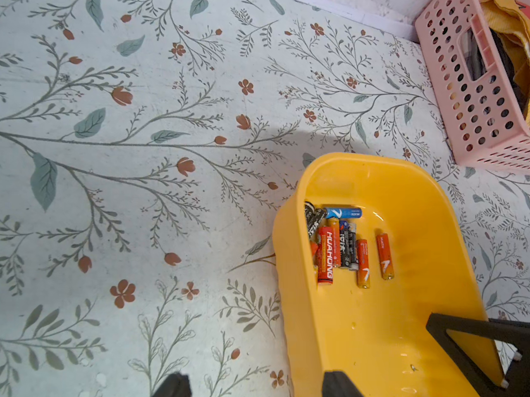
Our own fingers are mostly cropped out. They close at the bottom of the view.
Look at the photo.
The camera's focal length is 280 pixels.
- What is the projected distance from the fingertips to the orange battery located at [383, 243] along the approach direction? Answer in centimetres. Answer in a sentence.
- For the fingertips to be even with the orange battery located at [383, 243], the arm must advance 17.3 centimetres.
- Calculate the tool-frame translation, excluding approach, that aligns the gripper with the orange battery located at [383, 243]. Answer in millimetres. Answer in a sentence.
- The alignment correction needed for the orange battery located at [383, 243] in the tool frame is 116 millimetres to the right and 46 millimetres down.
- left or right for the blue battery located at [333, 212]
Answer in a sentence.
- Compared with the jaws, the blue battery located at [333, 212] is off to the right.
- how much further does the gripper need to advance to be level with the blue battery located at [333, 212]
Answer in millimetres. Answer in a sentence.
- The forward distance from the fingertips along the tool axis to the blue battery located at [333, 212] is 174 millimetres.
